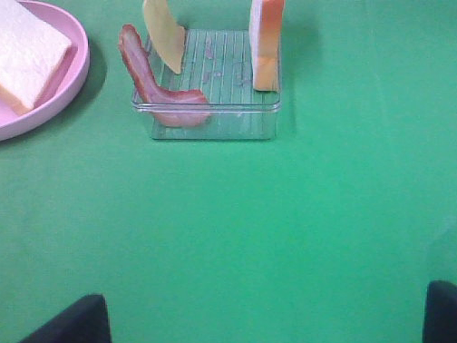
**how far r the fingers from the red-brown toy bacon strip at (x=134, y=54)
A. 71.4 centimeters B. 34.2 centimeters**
B. 34.2 centimeters

